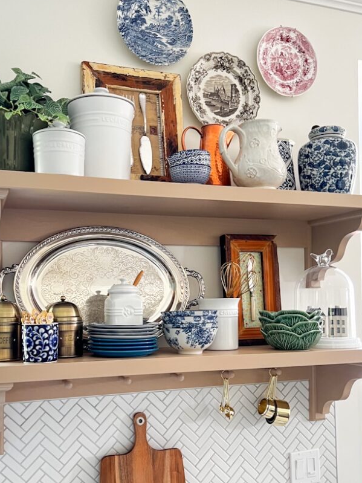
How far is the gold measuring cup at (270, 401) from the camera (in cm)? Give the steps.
Edges: (270, 371), (288, 422)
Physical size ≈ 14.6 cm
Size in pixels = √((288 − 270)² + (422 − 371)²) = 54 px
Focal length ≈ 540 px
Distance = focal length × physical size / size in pixels = 540 × 14.6 / 54 = 146.0 cm
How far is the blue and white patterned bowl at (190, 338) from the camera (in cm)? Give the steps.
Edges: (163, 331), (217, 330)
Physical size ≈ 12.1 cm
Size in pixels = √((217 − 163)² + (331 − 330)²) = 54 px
Distance = focal length × physical size / size in pixels = 540 × 12.1 / 54 = 121.0 cm
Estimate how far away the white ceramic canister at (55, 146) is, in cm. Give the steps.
Edges: (59, 122), (59, 174)
Physical size ≈ 10.6 cm
Size in pixels = 174 − 122 = 52 px
Distance = focal length × physical size / size in pixels = 540 × 10.6 / 52 = 110.1 cm
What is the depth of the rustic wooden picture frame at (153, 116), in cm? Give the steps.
Edges: (131, 68), (131, 178)
Physical size ≈ 28.3 cm
Size in pixels = 178 − 68 = 110 px
Distance = focal length × physical size / size in pixels = 540 × 28.3 / 110 = 138.9 cm
